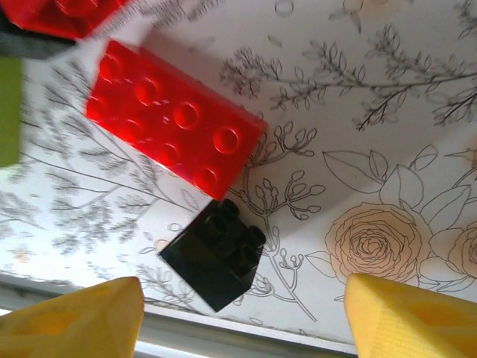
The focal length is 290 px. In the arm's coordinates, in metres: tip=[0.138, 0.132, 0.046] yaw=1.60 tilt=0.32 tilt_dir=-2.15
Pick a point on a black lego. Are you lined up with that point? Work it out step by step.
Black lego: pixel (216, 253)
Where the gripper would land: (254, 264)
Error right in the picture ≈ -0.013 m
Error up in the picture ≈ 0.004 m
Picture right, in the arm's axes = (cos(yaw), sin(yaw)) = (cos(1.60), sin(1.60)) = (-0.029, 1.000)
Picture up, in the arm's axes = (-sin(yaw), cos(yaw)) = (-1.000, -0.029)
Move = error right × picture right + error up × picture up = -0.013 × (-0.029, 1.000) + 0.004 × (-1.000, -0.029) = (-0.004, -0.013) m
Goal = tip + move = (0.138, 0.132) + (-0.004, -0.013) = (0.134, 0.119) m
Distance to move = √((-0.004)² + (-0.013)²) = 0.014 m
Lined up (within 0.02 m)? 0.014 < 0.02, so yes
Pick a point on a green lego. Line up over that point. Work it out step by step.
Green lego: pixel (7, 101)
Where the gripper would land: (254, 264)
Error right in the picture ≈ -0.117 m
Error up in the picture ≈ 0.060 m
Picture right, in the arm's axes = (cos(yaw), sin(yaw)) = (cos(1.60), sin(1.60)) = (-0.029, 1.000)
Picture up, in the arm's axes = (-sin(yaw), cos(yaw)) = (-1.000, -0.029)
Move = error right × picture right + error up × picture up = -0.117 × (-0.029, 1.000) + 0.060 × (-1.000, -0.029) = (-0.057, -0.119) m
Goal = tip + move = (0.138, 0.132) + (-0.057, -0.119) = (0.081, 0.013) m
Distance to move = √((-0.057)² + (-0.119)²) = 0.132 m
Lined up already (within 0.02 m)? 0.132 ≥ 0.02, so no
